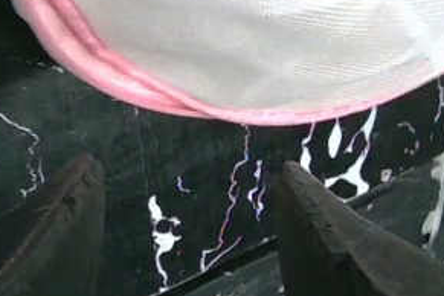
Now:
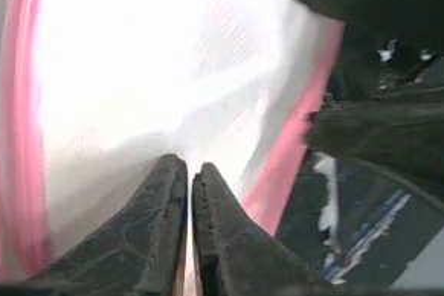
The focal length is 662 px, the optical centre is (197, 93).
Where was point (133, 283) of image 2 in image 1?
on the gripper
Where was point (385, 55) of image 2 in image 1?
out of view
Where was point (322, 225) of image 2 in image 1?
[425, 227]
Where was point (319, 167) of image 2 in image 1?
[436, 172]
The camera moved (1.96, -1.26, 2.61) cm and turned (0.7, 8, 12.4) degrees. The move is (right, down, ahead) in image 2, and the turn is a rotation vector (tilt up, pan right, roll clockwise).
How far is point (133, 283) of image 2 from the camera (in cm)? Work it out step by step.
Match in image 1: it moves with the camera, so can't triangulate
Depth: about 8.0 cm
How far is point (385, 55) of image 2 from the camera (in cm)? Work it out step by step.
Match in image 1: out of view, so can't triangulate
Depth: about 31.0 cm
